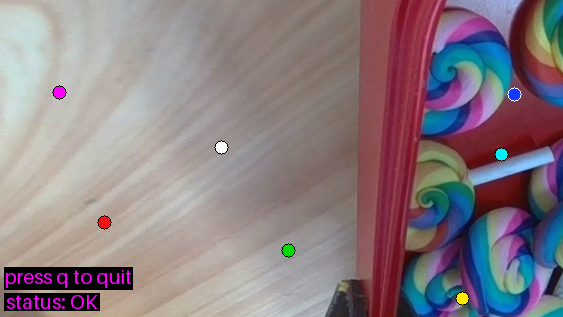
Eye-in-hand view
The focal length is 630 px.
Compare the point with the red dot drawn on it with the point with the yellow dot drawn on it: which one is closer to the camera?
the point with the yellow dot drawn on it
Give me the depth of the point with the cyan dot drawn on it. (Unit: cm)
~14.1 centimeters
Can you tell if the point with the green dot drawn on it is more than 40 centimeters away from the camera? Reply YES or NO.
NO
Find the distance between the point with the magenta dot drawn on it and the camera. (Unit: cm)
~17.0 centimeters
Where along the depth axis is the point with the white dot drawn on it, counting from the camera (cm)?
~16.8 centimeters
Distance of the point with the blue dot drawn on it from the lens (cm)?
~13.7 centimeters
